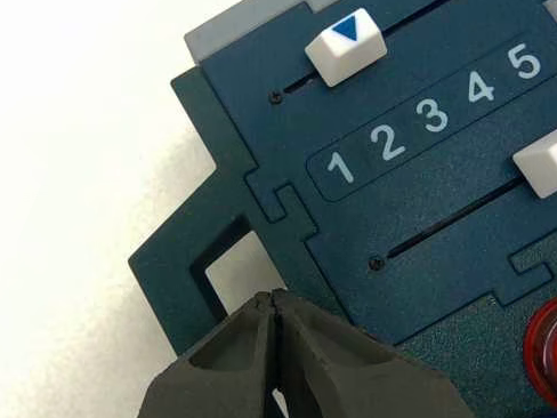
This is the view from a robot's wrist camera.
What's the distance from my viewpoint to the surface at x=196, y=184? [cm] 22cm.
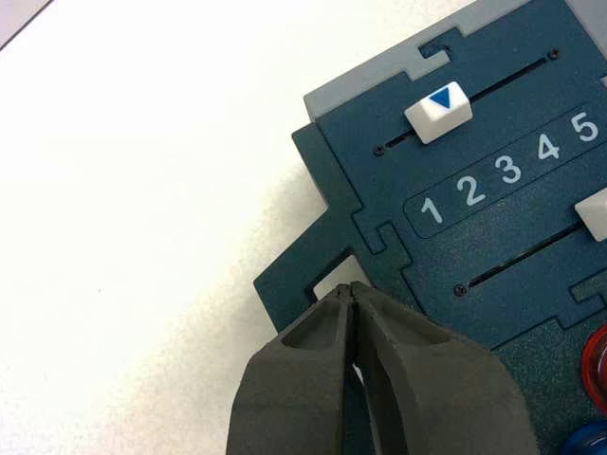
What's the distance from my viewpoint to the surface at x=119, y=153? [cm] 25cm.
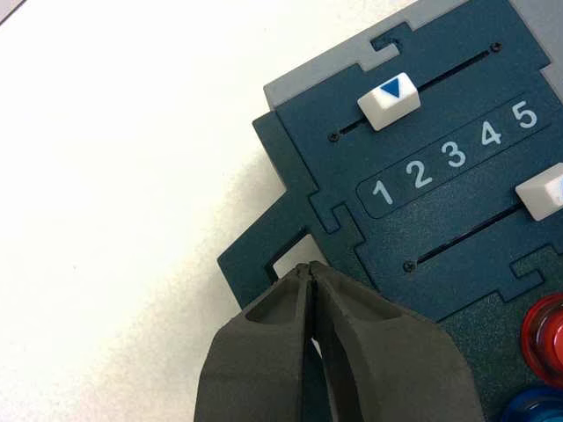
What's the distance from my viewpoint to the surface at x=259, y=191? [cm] 23cm.
